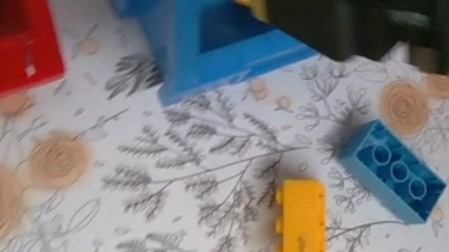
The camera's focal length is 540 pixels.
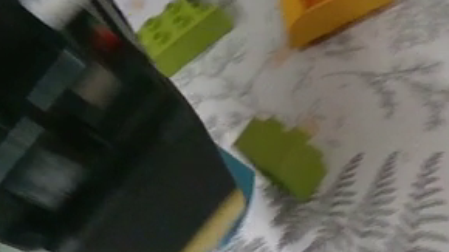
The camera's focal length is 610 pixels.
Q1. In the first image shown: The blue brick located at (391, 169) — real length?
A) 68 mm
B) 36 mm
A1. A)

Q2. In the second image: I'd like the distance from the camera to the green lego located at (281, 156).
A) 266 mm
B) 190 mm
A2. A)

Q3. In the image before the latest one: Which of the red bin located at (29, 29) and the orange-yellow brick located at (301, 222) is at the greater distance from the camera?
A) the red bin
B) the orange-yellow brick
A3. B)

